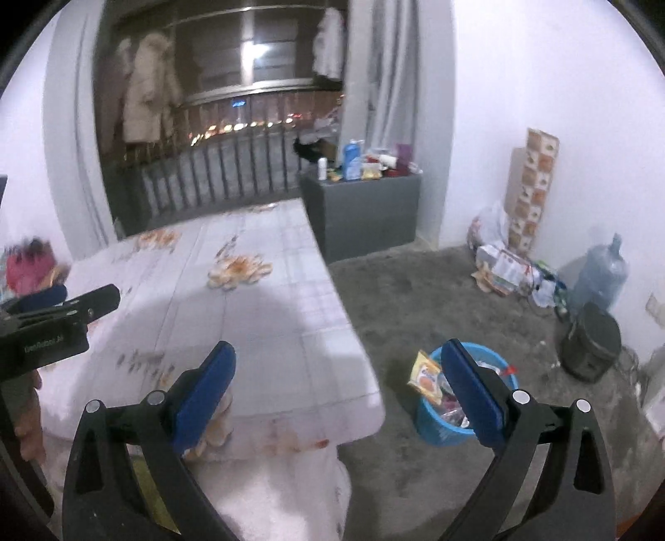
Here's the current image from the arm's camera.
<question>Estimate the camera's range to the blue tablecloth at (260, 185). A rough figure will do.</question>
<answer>no blue tablecloth in this image</answer>
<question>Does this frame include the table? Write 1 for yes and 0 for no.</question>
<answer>1</answer>
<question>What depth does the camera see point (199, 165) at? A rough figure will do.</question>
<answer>78 inches</answer>
